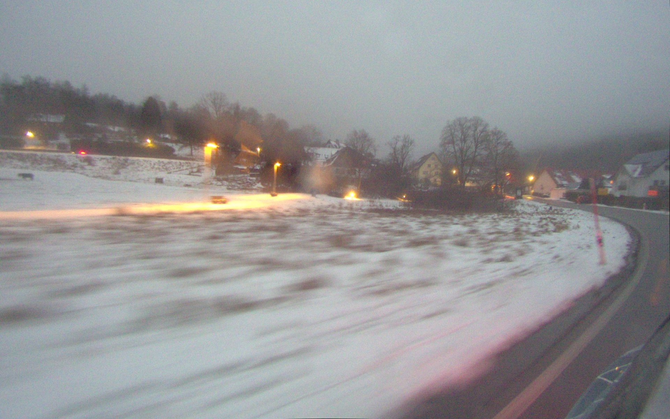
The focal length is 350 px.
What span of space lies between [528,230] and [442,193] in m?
48.6

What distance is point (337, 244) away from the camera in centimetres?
916

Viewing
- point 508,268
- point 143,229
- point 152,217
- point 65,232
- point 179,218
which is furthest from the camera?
point 179,218

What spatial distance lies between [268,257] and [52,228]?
292 inches

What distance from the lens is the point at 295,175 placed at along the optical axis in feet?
225

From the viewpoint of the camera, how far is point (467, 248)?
988cm

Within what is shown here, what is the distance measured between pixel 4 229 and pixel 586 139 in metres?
16.1

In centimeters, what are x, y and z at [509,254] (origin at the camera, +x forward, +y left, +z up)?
(945, -488, -129)

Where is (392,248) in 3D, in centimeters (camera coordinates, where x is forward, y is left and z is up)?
(915, -164, -109)

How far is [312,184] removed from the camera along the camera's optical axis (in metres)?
70.5

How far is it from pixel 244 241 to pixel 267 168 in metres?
62.8

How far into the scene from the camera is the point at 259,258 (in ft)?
22.8

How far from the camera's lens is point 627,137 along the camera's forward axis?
8.85 meters

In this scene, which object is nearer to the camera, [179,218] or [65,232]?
[65,232]

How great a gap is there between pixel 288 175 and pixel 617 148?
63.6 meters

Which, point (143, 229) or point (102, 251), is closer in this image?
point (102, 251)

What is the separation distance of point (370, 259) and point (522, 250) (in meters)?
5.17

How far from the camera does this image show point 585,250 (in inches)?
449

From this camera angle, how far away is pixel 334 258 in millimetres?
7520

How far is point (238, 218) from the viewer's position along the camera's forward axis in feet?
58.4

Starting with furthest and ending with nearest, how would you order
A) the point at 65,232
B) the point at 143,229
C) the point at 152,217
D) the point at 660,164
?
the point at 660,164
the point at 152,217
the point at 143,229
the point at 65,232

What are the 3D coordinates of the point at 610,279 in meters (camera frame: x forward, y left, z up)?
(7.37, -5.95, -1.51)

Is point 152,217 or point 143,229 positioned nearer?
point 143,229
